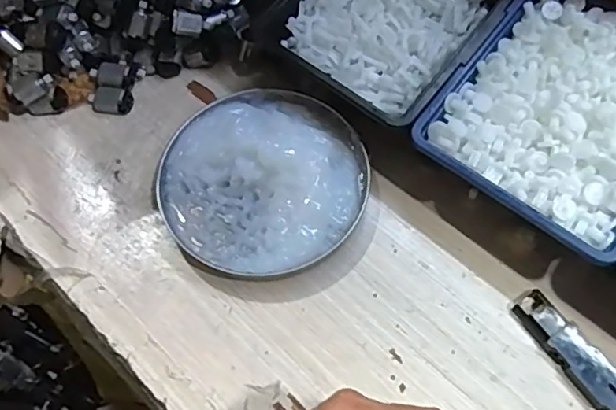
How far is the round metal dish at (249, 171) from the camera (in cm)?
41.5
